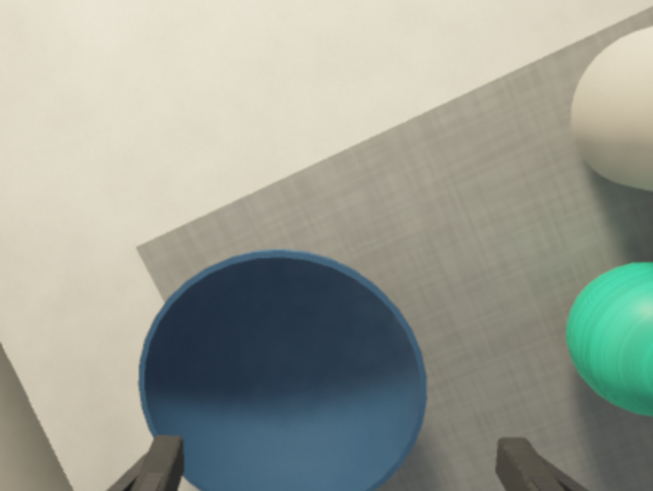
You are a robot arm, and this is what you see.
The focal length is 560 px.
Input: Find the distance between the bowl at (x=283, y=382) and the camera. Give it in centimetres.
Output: Around 31.9 centimetres.
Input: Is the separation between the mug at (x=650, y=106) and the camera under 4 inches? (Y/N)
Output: N
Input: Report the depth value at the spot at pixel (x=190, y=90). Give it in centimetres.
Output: Around 29.0 centimetres.
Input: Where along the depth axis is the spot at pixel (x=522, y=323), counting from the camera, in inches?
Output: 12.4 inches, roughly.
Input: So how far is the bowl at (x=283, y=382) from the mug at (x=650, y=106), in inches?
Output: roughly 8.6 inches
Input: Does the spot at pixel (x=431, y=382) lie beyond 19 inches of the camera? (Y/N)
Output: N
